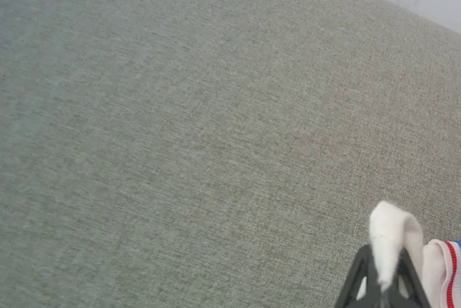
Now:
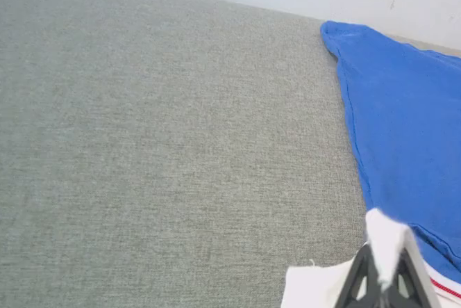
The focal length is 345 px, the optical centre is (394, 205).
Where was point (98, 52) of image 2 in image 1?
[260, 50]
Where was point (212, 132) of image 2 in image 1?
[361, 200]
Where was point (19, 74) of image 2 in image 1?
[167, 56]
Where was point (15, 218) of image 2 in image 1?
[98, 267]
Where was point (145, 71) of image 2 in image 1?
[304, 89]
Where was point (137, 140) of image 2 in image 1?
[271, 188]
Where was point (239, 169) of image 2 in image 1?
hidden
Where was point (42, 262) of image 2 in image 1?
out of view
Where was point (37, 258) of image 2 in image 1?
out of view
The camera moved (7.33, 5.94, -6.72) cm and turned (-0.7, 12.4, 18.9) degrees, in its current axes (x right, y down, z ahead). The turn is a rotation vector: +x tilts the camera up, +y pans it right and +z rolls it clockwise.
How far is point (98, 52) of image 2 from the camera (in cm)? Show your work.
In image 1: (260, 50)
Lens distortion: too large to triangulate
Depth ≈ 26.6 cm
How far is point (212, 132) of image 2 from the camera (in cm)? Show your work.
In image 1: (361, 200)
Lens distortion: small
With the camera's turn undone = (361, 200) rotated by (0.7, -12.4, -18.9) degrees = (284, 220)
Parallax in y = 220 − 132 = 88 px
Pixels from centre = 220 − 205 = 15 px
Depth = (focal length × move down − pixels from centre × move ahead) / parallax = (345 × 5.94 − 15 × (-6.72)) / 88 = (2049.3 − (-100.8)) / 88 = 2150.1 / 88 = 24.4 cm
